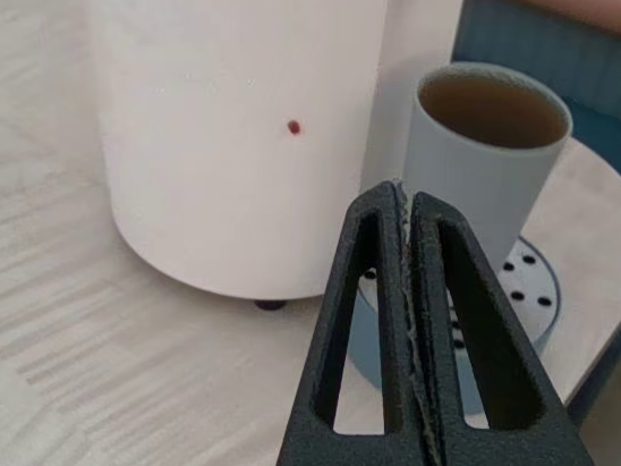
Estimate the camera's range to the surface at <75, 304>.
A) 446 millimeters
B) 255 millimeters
A) 446 millimeters
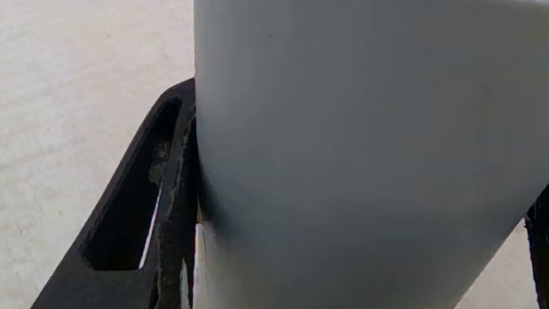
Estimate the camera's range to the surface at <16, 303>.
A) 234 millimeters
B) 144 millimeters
B) 144 millimeters
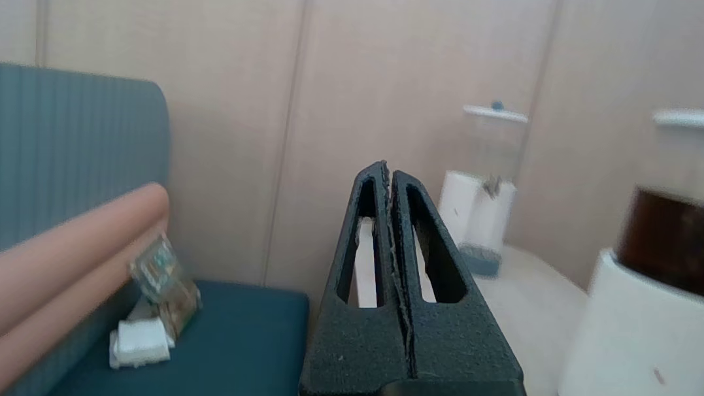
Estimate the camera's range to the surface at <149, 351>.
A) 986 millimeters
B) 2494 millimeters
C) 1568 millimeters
A) 986 millimeters
